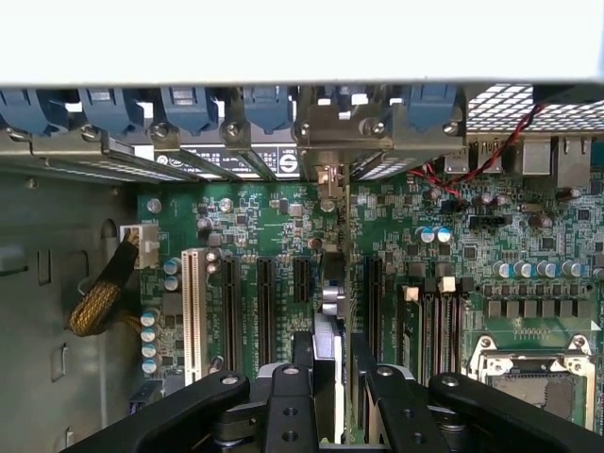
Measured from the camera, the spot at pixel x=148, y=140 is 10.8 centimeters away.
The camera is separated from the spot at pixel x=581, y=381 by 21.7 centimeters.
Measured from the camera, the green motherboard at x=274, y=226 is 21.5 centimeters away.
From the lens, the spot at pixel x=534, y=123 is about 16.1 centimeters away.
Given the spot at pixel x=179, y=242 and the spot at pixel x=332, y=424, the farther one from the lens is the spot at pixel x=179, y=242.
